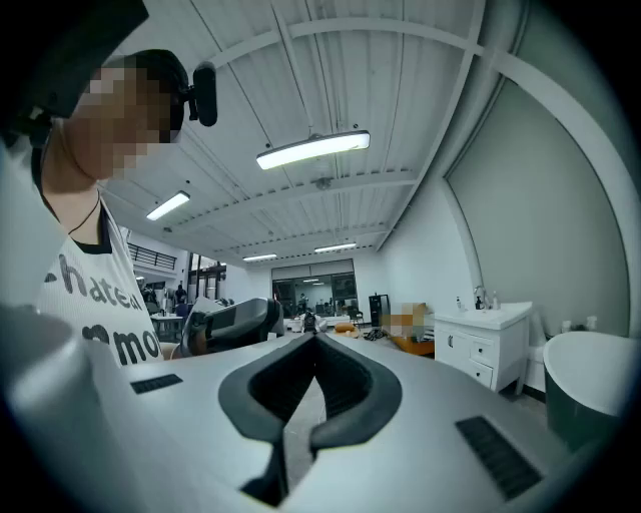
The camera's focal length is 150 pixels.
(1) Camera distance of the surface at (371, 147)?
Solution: 1.62 m
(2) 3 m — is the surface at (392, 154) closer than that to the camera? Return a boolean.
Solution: true
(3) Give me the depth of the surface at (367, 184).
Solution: 2.04 m
